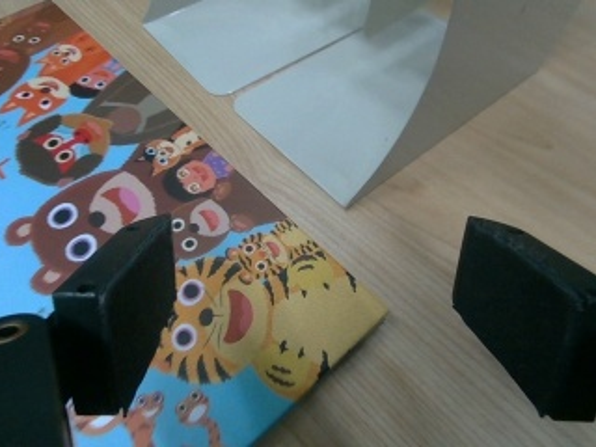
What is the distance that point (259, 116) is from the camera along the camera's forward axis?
7.67 inches

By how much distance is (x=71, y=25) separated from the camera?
0.221 metres

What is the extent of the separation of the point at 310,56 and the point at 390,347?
6.21 inches

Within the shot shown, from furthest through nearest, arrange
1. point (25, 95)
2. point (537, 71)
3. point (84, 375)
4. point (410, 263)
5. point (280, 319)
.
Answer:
point (537, 71)
point (25, 95)
point (410, 263)
point (280, 319)
point (84, 375)

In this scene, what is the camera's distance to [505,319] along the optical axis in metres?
0.083

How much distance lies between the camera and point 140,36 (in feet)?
0.760

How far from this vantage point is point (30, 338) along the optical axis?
0.197 ft

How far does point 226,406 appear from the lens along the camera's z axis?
0.117 metres

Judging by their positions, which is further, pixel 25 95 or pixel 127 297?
pixel 25 95

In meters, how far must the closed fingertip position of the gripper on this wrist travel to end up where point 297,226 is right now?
0.038

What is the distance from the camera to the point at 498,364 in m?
0.134

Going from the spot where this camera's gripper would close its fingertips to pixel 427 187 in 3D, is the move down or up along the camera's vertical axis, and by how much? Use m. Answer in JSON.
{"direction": "up", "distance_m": 0.022}

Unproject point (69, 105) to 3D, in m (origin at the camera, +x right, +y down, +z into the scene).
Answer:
(-0.108, -0.056, 0.185)

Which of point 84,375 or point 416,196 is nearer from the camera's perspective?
point 84,375

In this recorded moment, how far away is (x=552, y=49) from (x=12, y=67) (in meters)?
0.286

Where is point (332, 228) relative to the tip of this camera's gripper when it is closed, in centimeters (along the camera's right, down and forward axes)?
(1.1, -0.5, 4.9)

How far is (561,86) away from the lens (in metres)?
0.208

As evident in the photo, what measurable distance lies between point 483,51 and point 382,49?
0.087m

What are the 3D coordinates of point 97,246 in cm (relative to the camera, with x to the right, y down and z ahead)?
(-7.3, 0.9, 14.4)

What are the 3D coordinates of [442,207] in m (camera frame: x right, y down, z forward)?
(0.058, -0.006, 0.167)

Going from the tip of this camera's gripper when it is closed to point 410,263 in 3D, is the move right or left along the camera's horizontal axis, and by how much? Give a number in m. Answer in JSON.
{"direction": "right", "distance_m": 0.039}

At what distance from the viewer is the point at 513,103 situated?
20.1cm

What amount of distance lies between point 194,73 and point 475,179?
148 millimetres

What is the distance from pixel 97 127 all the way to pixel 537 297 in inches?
6.96

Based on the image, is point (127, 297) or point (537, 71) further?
point (537, 71)

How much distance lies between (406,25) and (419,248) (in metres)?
0.147

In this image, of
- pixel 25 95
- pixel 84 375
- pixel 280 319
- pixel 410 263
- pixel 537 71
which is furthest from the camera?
pixel 537 71
